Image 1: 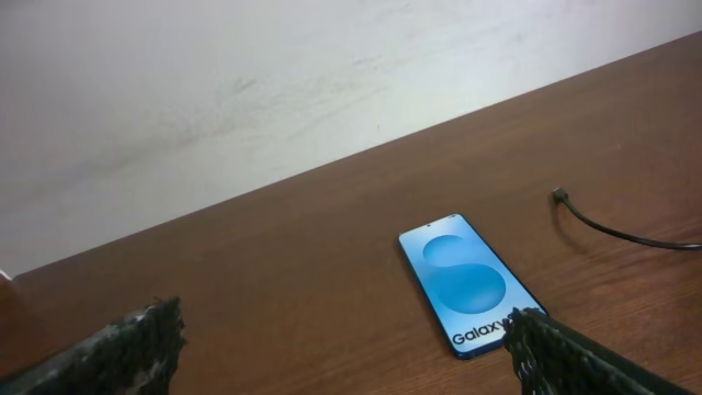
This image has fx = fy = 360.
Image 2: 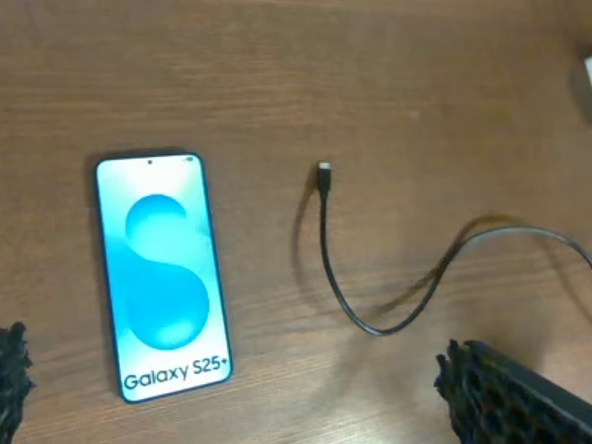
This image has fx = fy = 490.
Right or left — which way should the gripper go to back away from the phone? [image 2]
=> right
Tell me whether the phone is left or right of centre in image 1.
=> right
